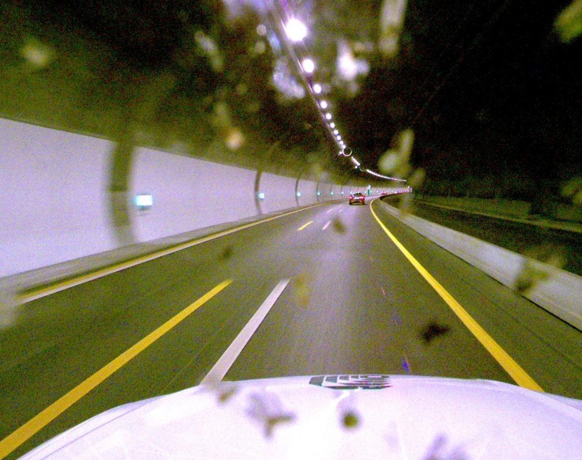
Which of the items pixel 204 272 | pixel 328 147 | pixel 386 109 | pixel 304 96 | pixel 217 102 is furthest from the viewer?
pixel 328 147

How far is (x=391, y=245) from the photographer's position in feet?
45.0

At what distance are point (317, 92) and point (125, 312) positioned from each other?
954 inches

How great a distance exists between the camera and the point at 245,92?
2106 centimetres

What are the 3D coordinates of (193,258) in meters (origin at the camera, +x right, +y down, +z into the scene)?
(-2.26, 0.62, 12.06)

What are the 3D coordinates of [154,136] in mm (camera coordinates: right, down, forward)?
(-4429, -3099, 16664)

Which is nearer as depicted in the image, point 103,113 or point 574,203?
point 103,113

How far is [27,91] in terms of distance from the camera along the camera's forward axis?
399 inches

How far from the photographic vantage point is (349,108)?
37356 millimetres

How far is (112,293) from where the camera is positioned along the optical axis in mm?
8018

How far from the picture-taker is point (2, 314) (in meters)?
6.96

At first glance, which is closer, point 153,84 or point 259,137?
point 153,84

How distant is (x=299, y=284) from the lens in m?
8.18

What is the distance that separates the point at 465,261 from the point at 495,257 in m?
1.98

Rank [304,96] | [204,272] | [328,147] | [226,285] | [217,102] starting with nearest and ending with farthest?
[226,285], [204,272], [217,102], [304,96], [328,147]

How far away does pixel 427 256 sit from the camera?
11.0m

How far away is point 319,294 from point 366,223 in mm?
16224

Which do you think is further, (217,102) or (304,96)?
(304,96)

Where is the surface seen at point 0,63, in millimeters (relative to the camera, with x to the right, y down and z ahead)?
(-5152, -2985, 9207)

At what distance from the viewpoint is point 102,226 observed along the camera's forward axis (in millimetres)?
14045

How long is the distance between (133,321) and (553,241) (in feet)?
39.7

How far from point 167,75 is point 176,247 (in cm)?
500

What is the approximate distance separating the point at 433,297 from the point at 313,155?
1874 inches
